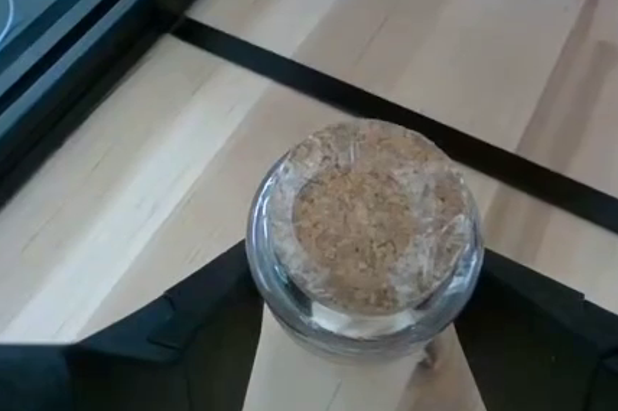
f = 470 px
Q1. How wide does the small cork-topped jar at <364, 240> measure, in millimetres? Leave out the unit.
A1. 39

